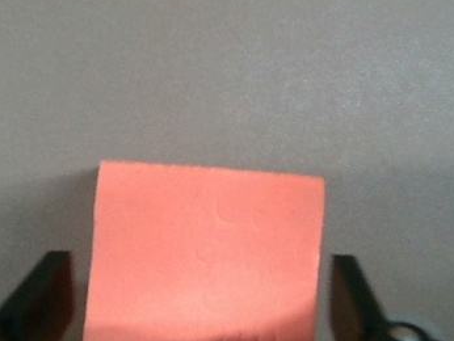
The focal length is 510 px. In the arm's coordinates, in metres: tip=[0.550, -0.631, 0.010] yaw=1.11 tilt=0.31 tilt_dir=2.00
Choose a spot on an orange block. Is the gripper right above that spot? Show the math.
Orange block: at (207, 252)
Spot straight below the gripper: (201, 289)
Offset right in the picture ≈ -0.004 m
Offset up in the picture ≈ 0.018 m
Picture right, in the arm's axes = (cos(yaw), sin(yaw)) = (cos(1.11), sin(1.11)) = (0.445, 0.896)
Picture up, in the arm's axes = (-sin(yaw), cos(yaw)) = (-0.896, 0.445)
Move = offset right · picture right + offset up · picture up = -0.004 · (0.445, 0.896) + 0.018 · (-0.896, 0.445) = (-0.018, 0.004) m
New position = tip + move = (0.550, -0.631) + (-0.018, 0.004) = (0.532, -0.627) m
Distance to move = √((-0.018)² + 0.004²) = 0.018 m
Lined up (within 0.02 m)? 0.018 < 0.02, so yes
